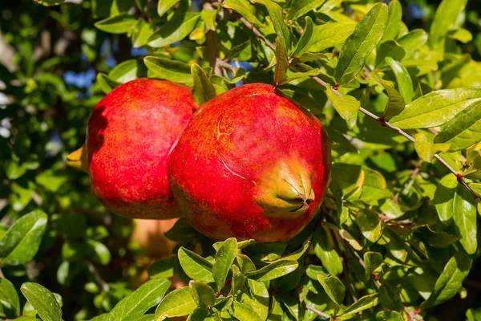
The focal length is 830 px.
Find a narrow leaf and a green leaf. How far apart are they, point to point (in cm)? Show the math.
Narrow leaf: at (224, 262), depth ≈ 44.8 cm
Green leaf: at (465, 219), depth ≈ 51.8 cm
Offset across the image ≈ 15.0 cm
Depth offset = 51.8 - 44.8 = 7.0 cm
Distance = sqrt(offset across the image^2 + depth offset^2) = sqrt(15.0^2 + 7.0^2) = 16.6 cm
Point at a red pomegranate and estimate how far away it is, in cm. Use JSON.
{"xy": [251, 165], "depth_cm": 45.4}
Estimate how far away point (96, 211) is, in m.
0.765
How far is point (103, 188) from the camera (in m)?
0.530
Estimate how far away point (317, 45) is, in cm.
50.5
